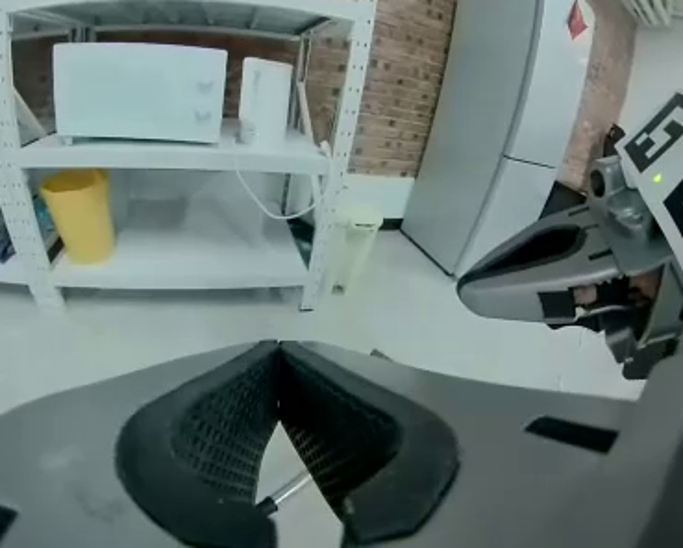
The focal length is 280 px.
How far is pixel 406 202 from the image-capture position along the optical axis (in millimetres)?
1777

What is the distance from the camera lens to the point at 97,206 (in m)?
0.612

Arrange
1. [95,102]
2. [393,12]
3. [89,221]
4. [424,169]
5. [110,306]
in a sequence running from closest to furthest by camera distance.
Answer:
[95,102] < [89,221] < [110,306] < [393,12] < [424,169]

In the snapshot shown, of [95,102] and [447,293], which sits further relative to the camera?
[447,293]

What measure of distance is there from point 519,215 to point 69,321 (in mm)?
2038

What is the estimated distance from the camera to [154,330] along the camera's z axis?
82.0 centimetres

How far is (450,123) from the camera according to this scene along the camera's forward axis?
1351 millimetres

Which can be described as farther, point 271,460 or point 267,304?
point 267,304

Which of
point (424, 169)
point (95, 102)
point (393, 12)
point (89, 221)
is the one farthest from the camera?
point (424, 169)

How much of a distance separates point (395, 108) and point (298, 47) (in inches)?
25.86

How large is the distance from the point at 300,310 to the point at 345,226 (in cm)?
36.8

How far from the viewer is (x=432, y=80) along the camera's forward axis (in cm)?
135.5

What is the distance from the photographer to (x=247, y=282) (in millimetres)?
914

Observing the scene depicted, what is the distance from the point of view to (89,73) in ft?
1.189

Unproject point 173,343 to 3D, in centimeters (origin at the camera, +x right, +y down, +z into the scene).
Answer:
(-52.5, 24.9, 81.1)

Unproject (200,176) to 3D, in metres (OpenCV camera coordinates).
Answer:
(-0.678, -0.460, 1.185)

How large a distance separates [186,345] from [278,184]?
0.912 meters

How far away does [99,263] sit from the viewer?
0.721 metres

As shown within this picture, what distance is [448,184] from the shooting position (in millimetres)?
1451

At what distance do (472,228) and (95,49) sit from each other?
1.603 metres

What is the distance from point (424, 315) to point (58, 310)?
142.6cm

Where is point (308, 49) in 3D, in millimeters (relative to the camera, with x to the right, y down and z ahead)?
(-99, -943, 941)

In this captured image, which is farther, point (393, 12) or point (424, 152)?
point (424, 152)
